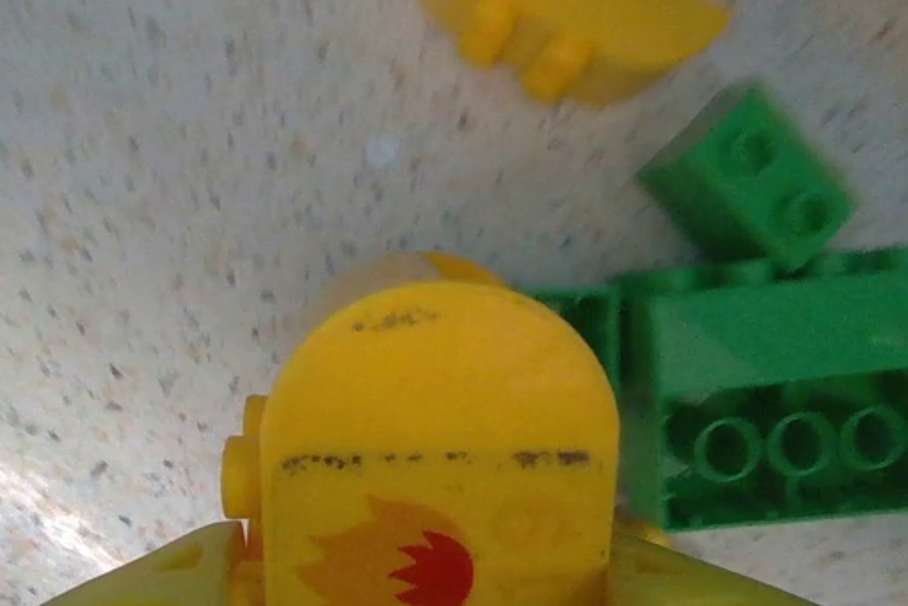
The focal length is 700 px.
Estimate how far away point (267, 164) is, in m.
0.154
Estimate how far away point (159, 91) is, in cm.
15.2
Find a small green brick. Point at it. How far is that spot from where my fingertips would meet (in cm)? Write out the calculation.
Where the fingertips would meet: at (423, 573), depth ≈ 9.3 cm
Small green brick: at (740, 182), depth ≈ 13.2 cm
Ahead = object depth - fingertip depth = 13.2 - 9.3 = 3.9 cm
Right of the fingertips ≈ 6.1 cm
Down from the fingertips ≈ -6.0 cm
Distance = √(ahead² + right² + down²) = √(3.9² + 6.1² + (-6.0)²) = 9.4 cm
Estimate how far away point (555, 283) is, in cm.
15.9
